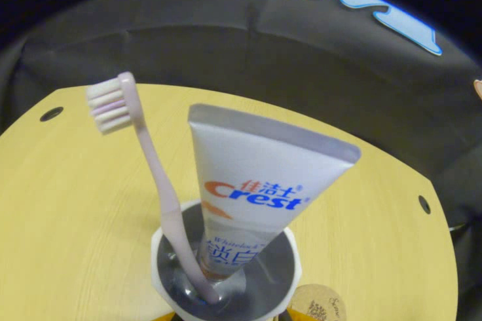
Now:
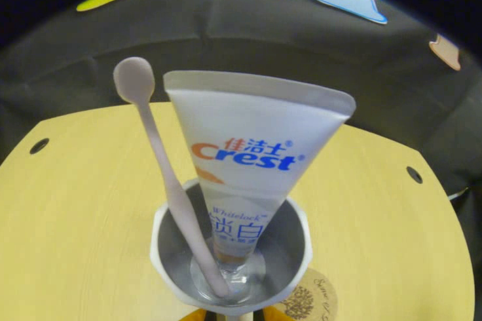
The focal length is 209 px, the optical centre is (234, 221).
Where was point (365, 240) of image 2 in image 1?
[376, 263]
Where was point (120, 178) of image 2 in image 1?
[143, 162]
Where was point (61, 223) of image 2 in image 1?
[68, 203]
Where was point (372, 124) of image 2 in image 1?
[395, 149]
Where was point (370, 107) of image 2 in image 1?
[398, 133]
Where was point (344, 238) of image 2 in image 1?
[359, 259]
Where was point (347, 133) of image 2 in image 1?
[371, 155]
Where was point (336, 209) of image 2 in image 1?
[356, 229]
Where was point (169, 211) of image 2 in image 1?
moved
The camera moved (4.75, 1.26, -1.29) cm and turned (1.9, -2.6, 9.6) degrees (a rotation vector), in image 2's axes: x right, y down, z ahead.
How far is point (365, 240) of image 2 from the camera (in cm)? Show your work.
Match in image 1: (376, 263)
Lens distortion: too large to triangulate
Depth ≈ 26.9 cm
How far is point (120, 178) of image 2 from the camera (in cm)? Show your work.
Match in image 1: (143, 162)
Lens distortion: too large to triangulate
Depth ≈ 28.3 cm
